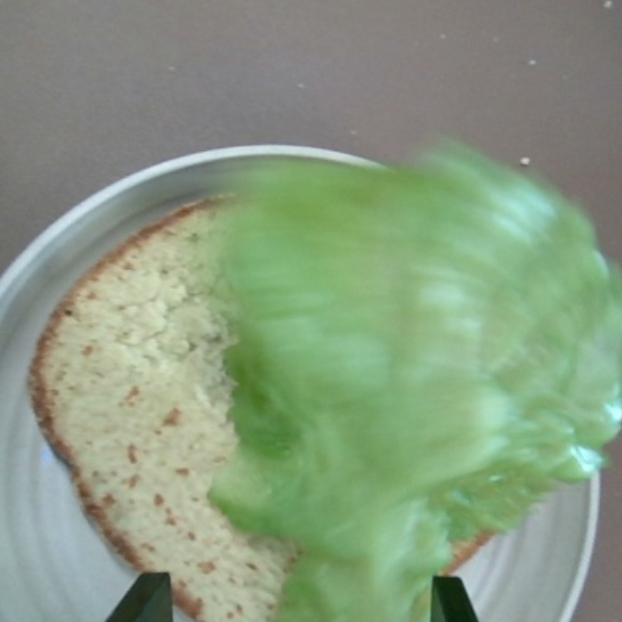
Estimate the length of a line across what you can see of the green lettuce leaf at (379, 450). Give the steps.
Actual size ~ 10.3 cm
Edges: (236, 447), (601, 457)
Apparent size = sqrt((601 - 236)**2 + (457 - 447)**2) = 365 px
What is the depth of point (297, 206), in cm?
17.0
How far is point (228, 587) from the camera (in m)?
0.18
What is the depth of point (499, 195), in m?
0.17
